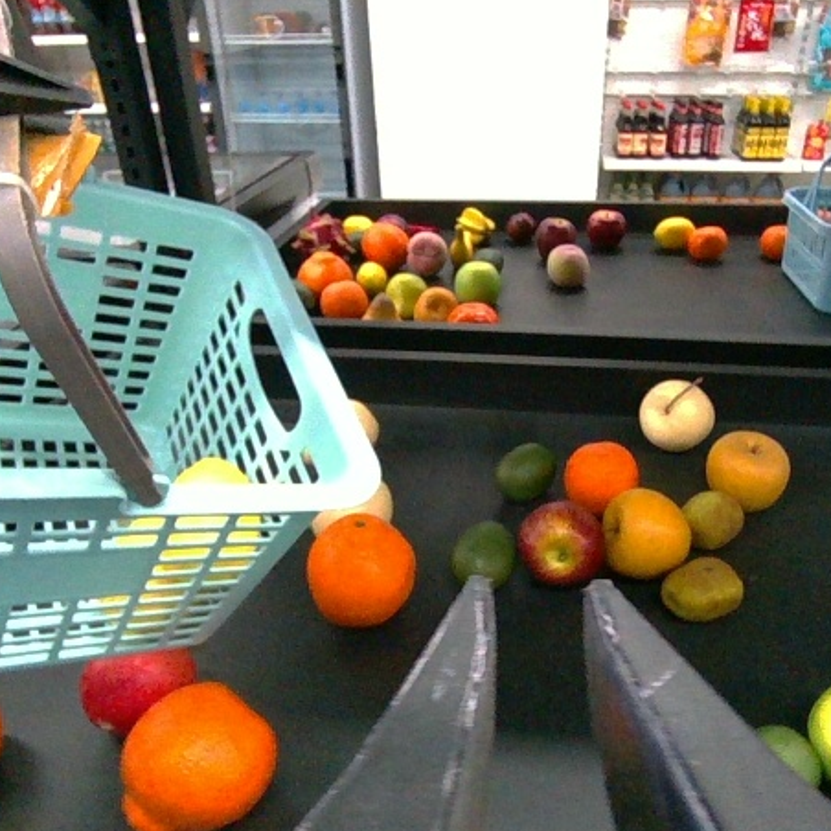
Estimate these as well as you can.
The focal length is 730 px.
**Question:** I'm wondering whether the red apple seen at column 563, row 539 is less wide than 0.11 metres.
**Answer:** yes

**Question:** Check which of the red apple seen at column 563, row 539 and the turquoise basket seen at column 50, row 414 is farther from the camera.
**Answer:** the red apple

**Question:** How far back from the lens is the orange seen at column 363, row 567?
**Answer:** 61.4 centimetres

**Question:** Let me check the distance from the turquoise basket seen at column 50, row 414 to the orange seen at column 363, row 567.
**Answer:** 26.6 centimetres

